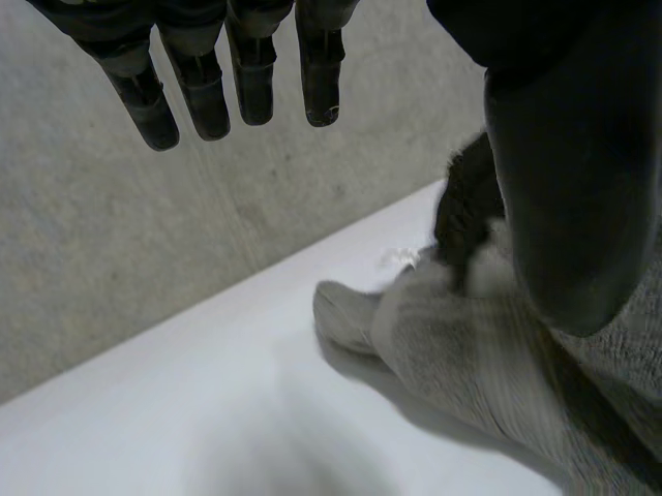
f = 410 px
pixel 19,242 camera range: 562 millimeters.
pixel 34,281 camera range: 575 millimeters.
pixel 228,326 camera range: 560 millimeters.
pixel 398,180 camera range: 862 millimeters.
